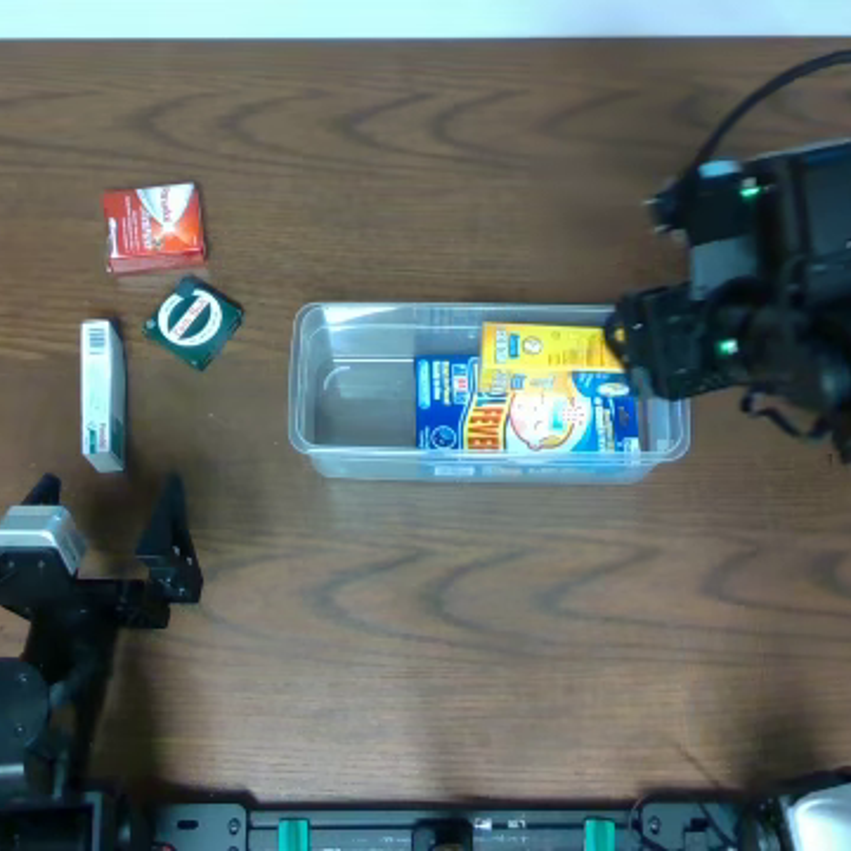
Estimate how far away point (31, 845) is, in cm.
62.7
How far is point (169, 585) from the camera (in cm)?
70.6
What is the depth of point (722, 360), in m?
0.612
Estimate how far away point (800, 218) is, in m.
0.525
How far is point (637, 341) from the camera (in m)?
0.651
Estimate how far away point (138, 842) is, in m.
0.732
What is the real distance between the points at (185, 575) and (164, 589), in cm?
2.0
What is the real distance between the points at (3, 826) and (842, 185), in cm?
57.8
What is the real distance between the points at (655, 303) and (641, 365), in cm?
4.3
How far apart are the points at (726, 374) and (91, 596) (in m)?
0.410
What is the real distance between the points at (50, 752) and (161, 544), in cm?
14.1
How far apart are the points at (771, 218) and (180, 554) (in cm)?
43.1
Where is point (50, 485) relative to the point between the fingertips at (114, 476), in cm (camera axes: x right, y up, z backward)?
-4.7, -0.7, -0.6
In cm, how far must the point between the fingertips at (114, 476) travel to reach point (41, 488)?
5.0
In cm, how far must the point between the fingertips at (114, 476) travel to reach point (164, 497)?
5.5
